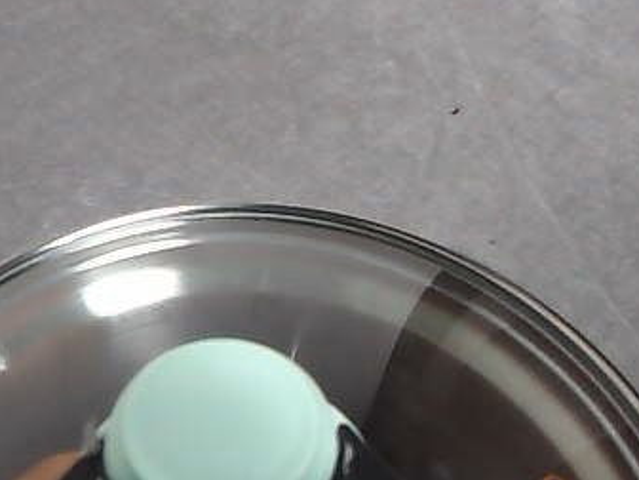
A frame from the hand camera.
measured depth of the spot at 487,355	18.0 cm
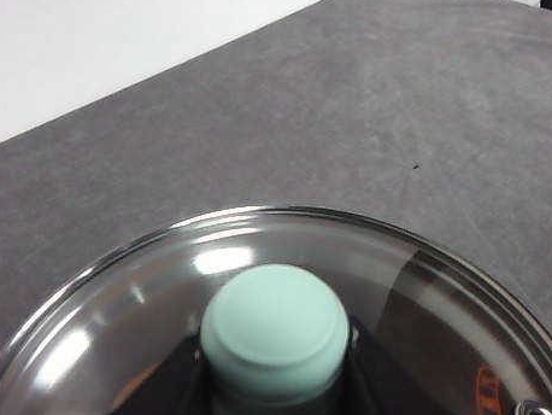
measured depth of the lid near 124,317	17.5 cm
